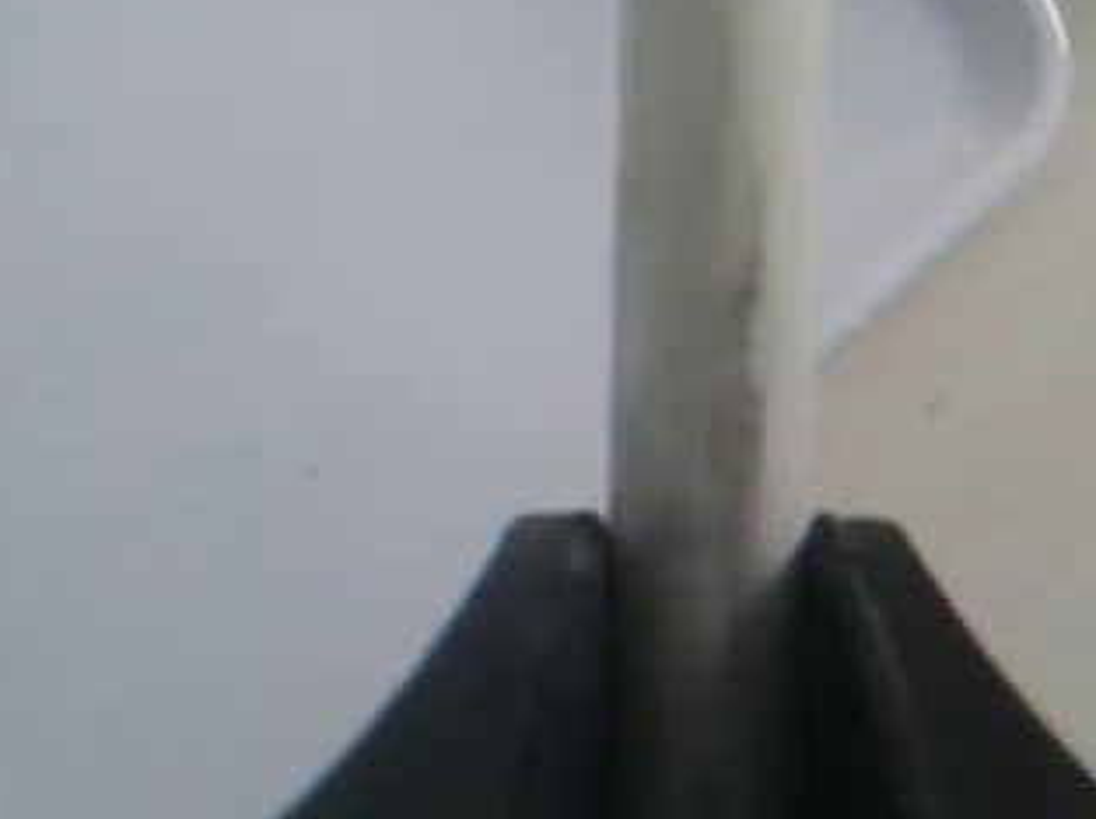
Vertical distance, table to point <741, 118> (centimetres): 21.6
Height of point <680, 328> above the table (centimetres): 21.2
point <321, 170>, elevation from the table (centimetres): 0.0
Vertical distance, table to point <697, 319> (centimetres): 21.2
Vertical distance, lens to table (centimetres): 31.5
